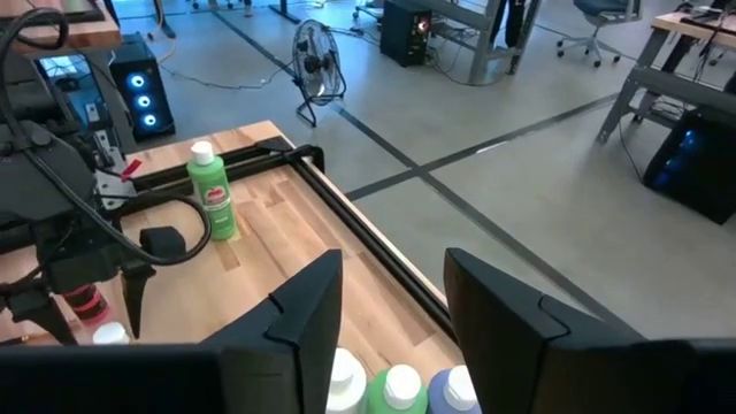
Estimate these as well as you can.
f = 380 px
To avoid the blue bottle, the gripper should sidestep left.
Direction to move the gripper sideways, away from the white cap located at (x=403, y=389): left.
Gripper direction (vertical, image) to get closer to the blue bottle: down.
